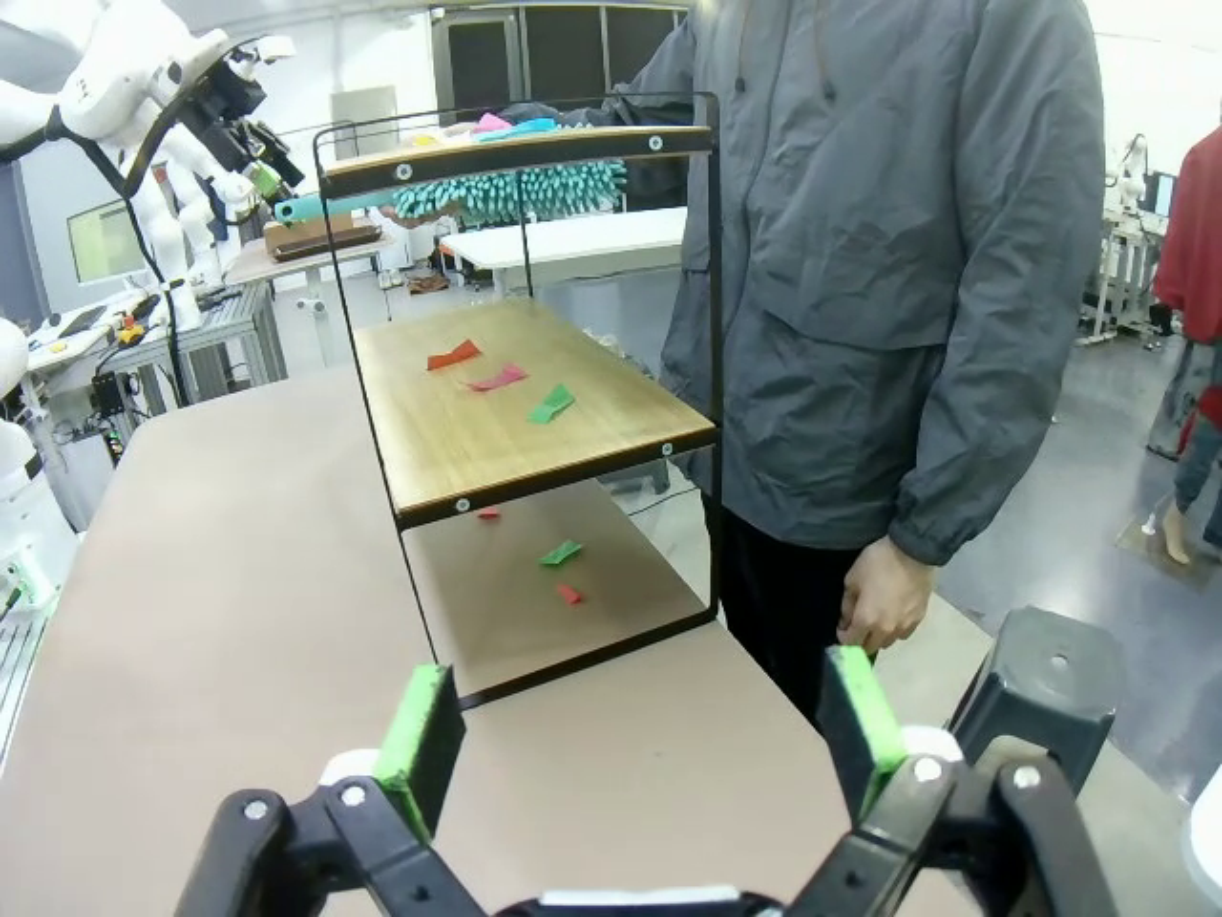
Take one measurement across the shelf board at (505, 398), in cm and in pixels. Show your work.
True size ≈ 19.9 cm
Edges: (374, 431), (631, 367)
Apparent size = √((631 - 374)² + (431 - 367)²) = 265 px
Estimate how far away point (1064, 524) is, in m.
1.903
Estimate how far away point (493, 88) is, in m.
5.854
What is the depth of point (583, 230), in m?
2.132
